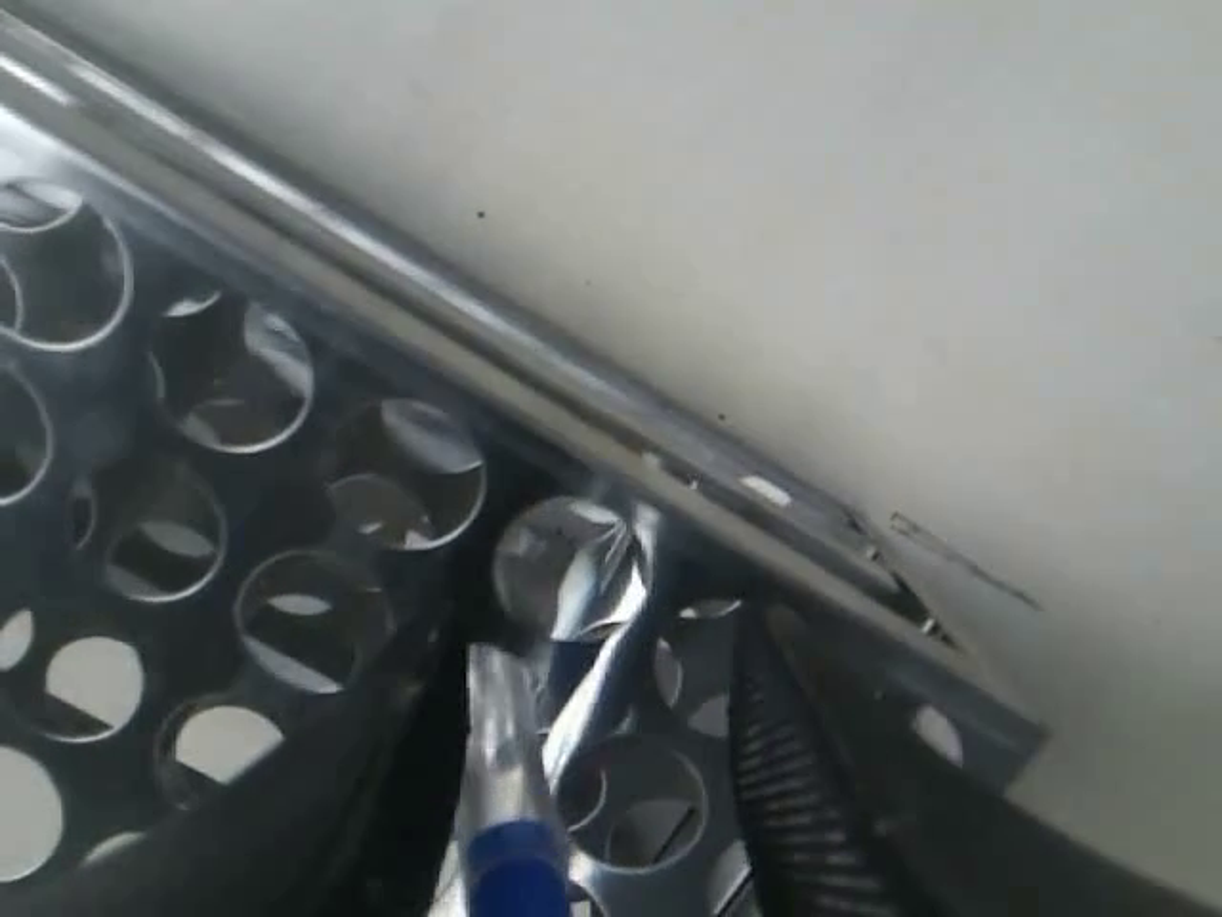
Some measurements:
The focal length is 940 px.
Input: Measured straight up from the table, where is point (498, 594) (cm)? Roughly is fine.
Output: 9 cm
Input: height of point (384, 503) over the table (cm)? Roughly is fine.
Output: 8 cm
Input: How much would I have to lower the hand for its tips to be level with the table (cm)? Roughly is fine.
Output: 10 cm
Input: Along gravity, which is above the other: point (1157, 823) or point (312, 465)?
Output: point (312, 465)
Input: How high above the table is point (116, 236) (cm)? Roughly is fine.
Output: 9 cm
